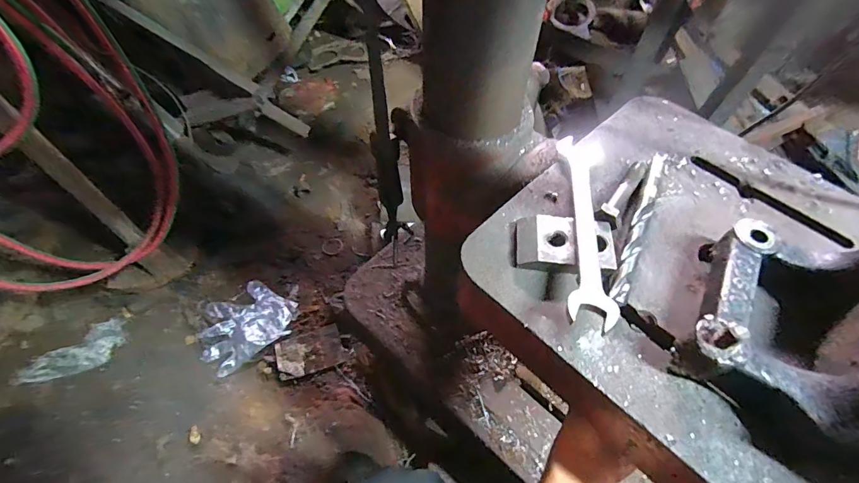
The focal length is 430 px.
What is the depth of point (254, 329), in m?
0.960
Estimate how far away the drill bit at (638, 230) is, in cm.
34.3
